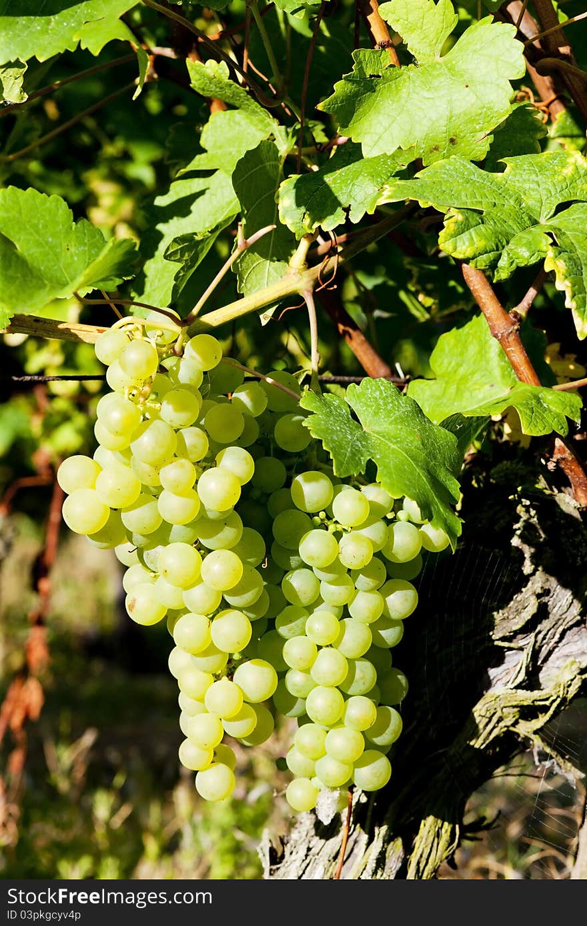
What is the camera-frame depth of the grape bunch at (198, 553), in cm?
95.2
